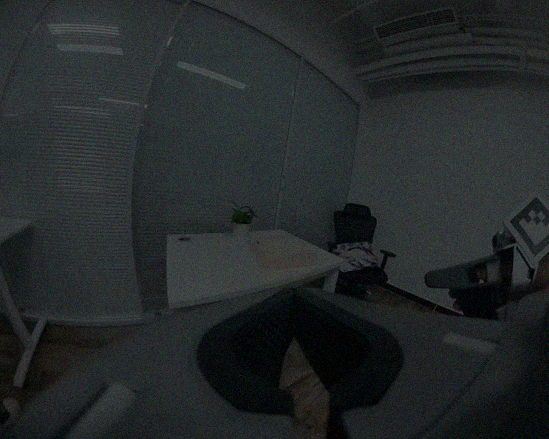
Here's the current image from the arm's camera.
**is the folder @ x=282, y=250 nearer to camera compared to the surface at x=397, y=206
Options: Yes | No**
Yes

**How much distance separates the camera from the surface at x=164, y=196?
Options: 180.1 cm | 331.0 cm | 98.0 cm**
98.0 cm

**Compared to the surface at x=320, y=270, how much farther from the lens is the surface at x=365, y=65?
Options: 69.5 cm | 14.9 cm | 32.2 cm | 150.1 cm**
69.5 cm

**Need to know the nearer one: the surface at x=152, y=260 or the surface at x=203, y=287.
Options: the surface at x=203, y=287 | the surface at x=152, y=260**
the surface at x=203, y=287

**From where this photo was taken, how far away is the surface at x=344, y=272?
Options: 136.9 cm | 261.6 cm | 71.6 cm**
136.9 cm

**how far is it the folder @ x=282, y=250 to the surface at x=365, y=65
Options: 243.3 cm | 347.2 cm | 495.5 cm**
243.3 cm

